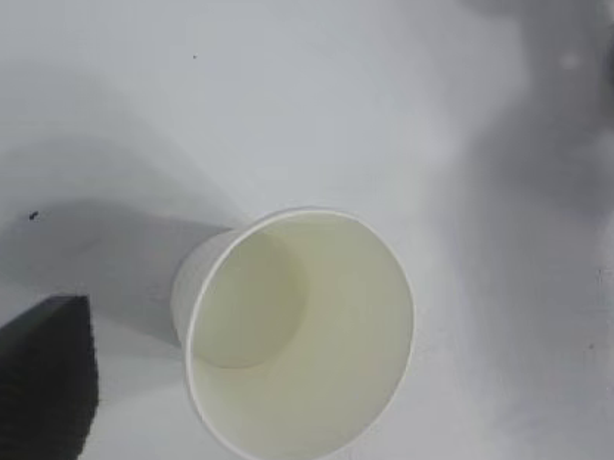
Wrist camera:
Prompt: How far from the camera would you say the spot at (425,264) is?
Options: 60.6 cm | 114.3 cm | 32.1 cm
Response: 32.1 cm

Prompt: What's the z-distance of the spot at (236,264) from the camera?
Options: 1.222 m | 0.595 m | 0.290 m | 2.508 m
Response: 0.290 m

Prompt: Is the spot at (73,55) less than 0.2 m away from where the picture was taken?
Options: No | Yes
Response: No

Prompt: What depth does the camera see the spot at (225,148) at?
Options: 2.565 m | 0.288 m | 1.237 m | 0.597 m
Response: 0.288 m

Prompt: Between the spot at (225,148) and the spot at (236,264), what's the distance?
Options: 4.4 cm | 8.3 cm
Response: 4.4 cm

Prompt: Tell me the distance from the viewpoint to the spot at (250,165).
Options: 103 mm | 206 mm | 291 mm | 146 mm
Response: 291 mm

